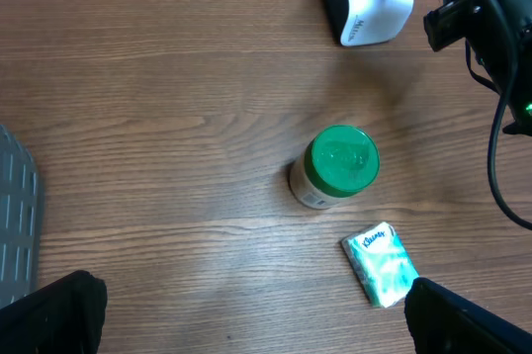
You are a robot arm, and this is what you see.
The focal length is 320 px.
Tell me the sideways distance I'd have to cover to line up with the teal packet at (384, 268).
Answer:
right by 13.2 cm
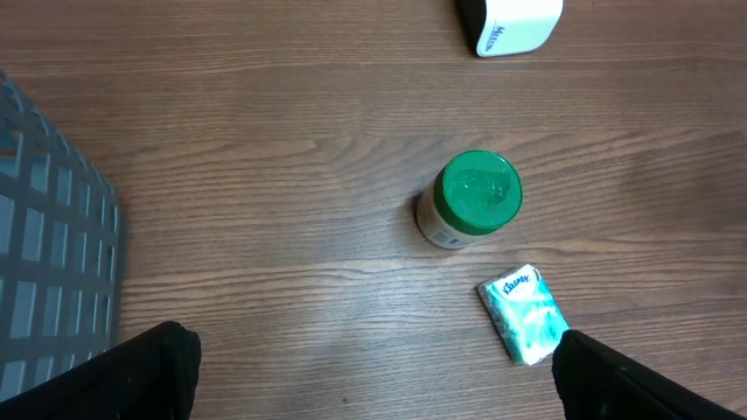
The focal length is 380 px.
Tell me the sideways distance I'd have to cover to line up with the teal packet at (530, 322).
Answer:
right by 13.4 cm
